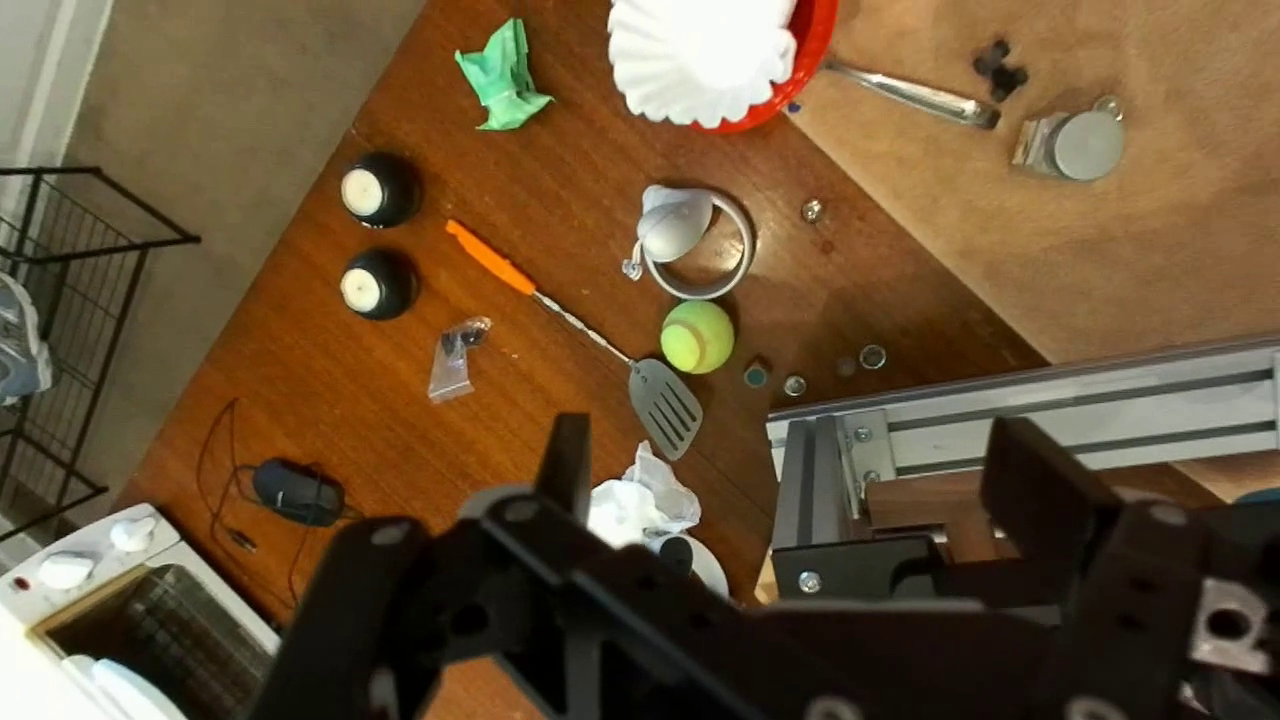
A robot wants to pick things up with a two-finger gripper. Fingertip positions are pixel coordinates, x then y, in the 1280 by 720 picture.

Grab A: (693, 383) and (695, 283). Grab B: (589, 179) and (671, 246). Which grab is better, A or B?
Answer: A

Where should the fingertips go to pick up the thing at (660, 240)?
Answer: [[618, 212], [703, 274]]

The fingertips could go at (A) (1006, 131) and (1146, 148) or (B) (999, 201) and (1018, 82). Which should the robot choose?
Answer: A

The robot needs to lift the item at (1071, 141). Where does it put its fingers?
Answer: [[1066, 195], [1079, 96]]

